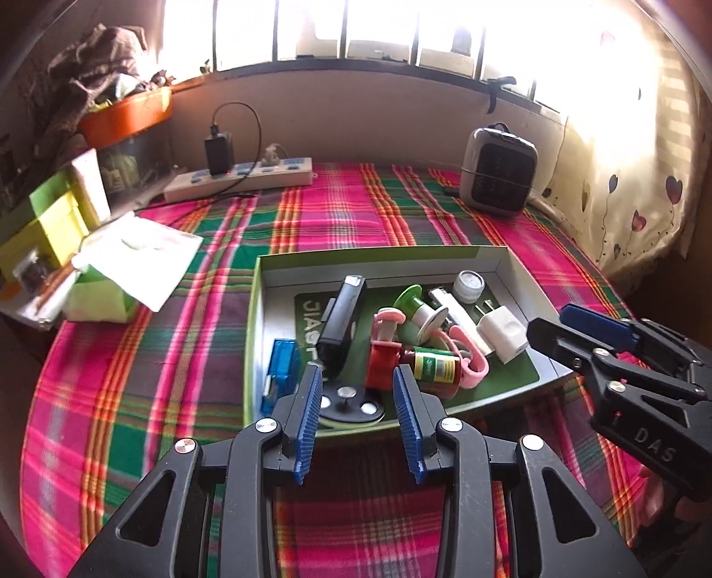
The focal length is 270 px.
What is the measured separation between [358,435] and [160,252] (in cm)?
27.0

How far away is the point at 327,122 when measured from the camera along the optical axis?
474 mm

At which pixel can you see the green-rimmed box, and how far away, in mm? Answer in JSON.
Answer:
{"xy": [485, 256], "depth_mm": 254}

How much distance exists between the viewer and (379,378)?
0.159 metres

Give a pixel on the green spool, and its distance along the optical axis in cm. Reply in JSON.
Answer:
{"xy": [416, 304], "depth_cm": 19.8}

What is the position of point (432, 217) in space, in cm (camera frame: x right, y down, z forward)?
(10.6, -11.7, 35.3)

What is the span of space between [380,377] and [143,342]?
20.2cm

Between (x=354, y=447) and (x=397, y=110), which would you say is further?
(x=397, y=110)

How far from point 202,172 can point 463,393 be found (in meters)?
0.503

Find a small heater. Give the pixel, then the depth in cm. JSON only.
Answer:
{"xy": [499, 178], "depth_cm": 34.1}

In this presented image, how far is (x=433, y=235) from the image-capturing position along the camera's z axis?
32.0 centimetres

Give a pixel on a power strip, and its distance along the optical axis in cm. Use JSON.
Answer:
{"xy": [240, 176], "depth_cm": 37.4}

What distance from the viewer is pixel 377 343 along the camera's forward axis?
16.3 cm

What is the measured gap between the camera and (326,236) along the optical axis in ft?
0.981

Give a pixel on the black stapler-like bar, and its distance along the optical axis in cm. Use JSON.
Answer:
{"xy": [345, 318], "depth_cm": 18.3}

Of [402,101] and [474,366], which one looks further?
[402,101]

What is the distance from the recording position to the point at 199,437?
14.2 cm

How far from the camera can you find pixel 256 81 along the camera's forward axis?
0.402m

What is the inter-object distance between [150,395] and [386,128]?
1.906 feet

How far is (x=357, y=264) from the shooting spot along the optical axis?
9.28 inches

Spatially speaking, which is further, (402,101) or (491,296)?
(402,101)

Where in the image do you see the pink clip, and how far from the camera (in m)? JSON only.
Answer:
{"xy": [471, 360], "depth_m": 0.185}

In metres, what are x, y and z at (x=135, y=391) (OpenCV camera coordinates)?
(-0.171, 0.069, 0.154)
